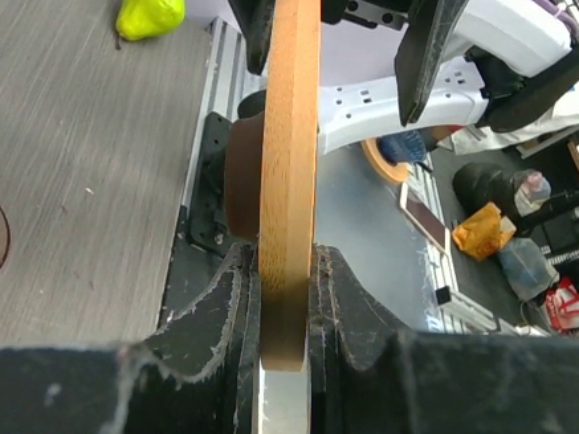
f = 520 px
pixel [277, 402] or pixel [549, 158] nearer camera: pixel [277, 402]
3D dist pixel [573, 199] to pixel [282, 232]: 372 centimeters
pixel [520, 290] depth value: 358 centimeters
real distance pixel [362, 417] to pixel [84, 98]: 55 centimeters
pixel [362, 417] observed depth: 5 centimeters
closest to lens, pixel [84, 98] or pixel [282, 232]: pixel [282, 232]
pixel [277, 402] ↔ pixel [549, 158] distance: 440 centimeters
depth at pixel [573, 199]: 334 centimeters
